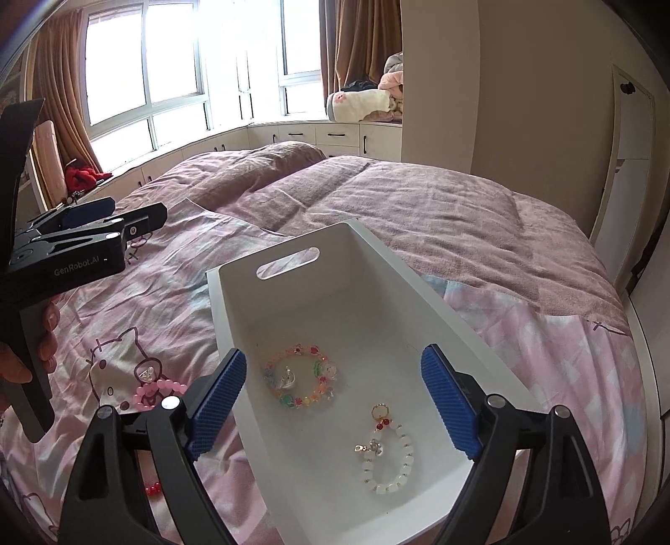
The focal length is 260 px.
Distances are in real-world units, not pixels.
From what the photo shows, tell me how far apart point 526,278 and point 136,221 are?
492mm

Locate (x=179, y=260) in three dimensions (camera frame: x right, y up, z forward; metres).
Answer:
(-0.275, 0.034, 0.394)

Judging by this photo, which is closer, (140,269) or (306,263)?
(306,263)

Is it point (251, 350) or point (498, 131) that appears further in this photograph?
point (498, 131)

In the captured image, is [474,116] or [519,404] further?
[474,116]

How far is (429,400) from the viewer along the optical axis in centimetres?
22.9

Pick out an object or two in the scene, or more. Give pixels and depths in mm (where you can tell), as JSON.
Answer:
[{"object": "white door", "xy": [628, 146]}, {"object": "multicolour bead bracelet", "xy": [298, 378]}, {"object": "pink bead bracelet", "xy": [157, 392]}, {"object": "white bead bracelet", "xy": [387, 455]}, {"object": "red bead bracelet", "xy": [153, 489]}, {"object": "white bin", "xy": [336, 302], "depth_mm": 341}]

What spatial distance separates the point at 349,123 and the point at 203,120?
1.674 m

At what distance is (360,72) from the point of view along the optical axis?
1.588 metres

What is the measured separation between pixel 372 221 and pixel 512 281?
28.8 cm

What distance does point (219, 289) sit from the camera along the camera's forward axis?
234mm

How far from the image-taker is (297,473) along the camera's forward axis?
0.189 metres

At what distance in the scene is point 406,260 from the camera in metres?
0.390

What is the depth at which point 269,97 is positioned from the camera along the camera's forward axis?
7.426ft

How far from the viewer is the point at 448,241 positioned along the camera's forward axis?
0.427 m

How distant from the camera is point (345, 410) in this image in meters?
0.233

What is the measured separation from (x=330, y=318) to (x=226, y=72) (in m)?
3.100

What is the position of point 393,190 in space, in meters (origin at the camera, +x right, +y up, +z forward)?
(0.147, 0.221, 0.606)
